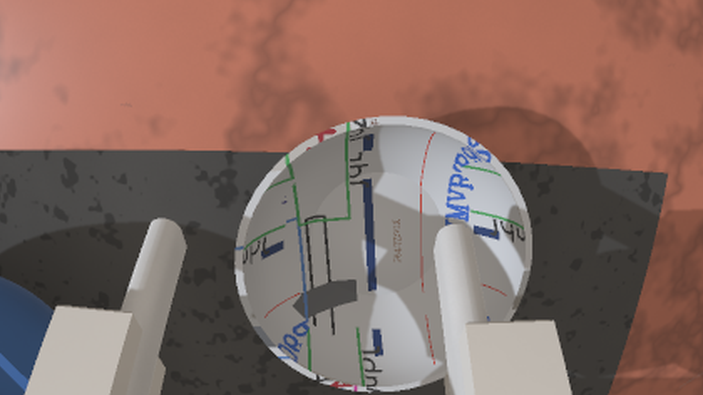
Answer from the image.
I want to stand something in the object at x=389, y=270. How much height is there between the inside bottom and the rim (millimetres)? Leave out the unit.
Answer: 27
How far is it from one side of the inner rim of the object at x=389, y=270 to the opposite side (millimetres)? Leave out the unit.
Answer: 80
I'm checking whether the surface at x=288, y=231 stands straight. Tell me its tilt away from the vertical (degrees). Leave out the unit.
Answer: 46
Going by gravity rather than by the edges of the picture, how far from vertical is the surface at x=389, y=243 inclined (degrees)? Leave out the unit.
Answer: 90
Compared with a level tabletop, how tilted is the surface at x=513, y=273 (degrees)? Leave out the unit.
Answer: 74
